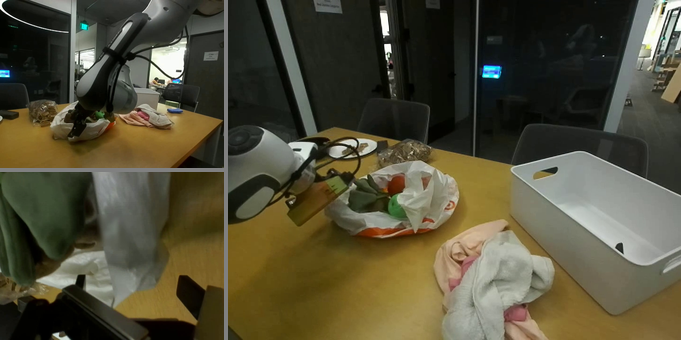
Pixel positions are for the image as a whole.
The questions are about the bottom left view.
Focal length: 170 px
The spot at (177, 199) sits 6.6 inches from the camera.
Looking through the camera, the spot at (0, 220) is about 5.2 inches away.
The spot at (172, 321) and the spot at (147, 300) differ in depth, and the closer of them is the spot at (172, 321).
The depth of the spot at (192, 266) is 8.5 inches.
